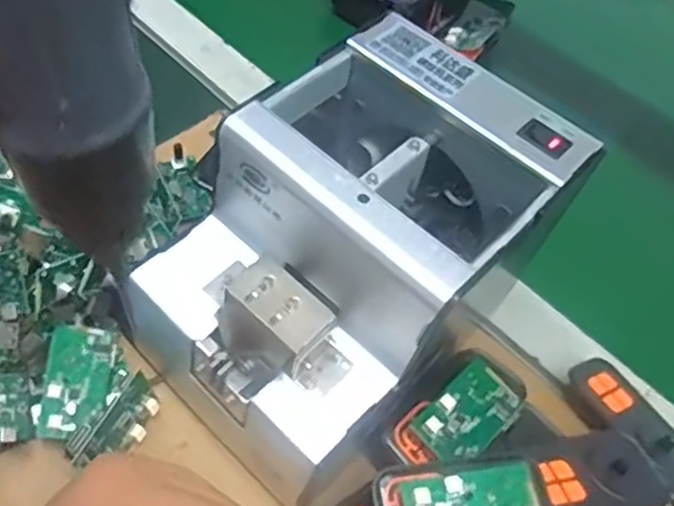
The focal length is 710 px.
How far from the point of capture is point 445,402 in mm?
349

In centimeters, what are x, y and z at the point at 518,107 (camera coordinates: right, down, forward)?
(8.1, -6.7, 33.0)

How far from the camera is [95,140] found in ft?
0.42

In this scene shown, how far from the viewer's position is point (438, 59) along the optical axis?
34.2cm

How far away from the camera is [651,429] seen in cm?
39.5

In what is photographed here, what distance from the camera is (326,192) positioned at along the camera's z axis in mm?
285

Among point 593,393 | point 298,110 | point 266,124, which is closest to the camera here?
point 266,124

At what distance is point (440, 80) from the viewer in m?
0.33

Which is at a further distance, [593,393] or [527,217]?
[593,393]

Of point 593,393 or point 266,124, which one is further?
point 593,393

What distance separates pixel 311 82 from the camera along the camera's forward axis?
332 mm

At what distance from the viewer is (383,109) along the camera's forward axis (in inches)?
14.59

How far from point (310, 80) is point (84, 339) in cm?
17.5

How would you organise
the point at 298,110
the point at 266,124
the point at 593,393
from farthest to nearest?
the point at 593,393
the point at 298,110
the point at 266,124

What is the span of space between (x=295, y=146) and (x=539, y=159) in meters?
0.11

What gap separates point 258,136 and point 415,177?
8.4 centimetres

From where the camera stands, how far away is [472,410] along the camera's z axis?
35.7cm

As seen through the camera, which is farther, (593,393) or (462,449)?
(593,393)

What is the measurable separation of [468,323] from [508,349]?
28mm

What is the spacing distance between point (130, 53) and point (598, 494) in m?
0.31

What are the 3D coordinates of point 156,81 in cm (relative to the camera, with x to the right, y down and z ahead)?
(-15.9, -15.1, 60.1)

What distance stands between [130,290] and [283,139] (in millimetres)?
132

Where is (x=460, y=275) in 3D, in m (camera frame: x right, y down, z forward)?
(0.045, 0.008, 0.273)
